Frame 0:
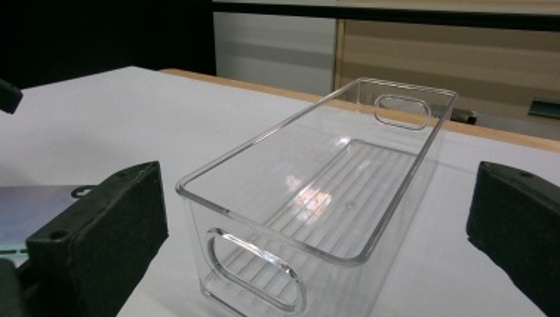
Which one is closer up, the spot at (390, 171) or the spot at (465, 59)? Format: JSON {"value": "spot at (390, 171)"}
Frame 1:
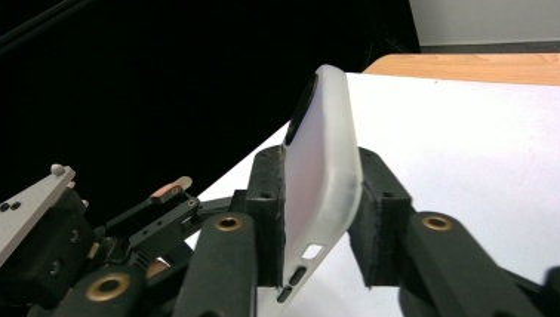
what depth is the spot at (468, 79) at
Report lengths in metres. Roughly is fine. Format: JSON {"value_m": 0.4}
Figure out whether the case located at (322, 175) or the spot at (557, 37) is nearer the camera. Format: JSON {"value": "case located at (322, 175)"}
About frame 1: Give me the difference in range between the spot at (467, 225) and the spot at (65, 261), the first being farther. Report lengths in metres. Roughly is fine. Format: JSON {"value_m": 0.1}
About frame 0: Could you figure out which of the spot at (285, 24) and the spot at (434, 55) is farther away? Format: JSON {"value": "spot at (285, 24)"}
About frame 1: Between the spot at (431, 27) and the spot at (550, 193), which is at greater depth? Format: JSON {"value": "spot at (431, 27)"}
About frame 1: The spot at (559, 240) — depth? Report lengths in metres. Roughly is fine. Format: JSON {"value_m": 0.2}
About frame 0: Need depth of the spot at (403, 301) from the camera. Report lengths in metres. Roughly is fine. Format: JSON {"value_m": 0.2}
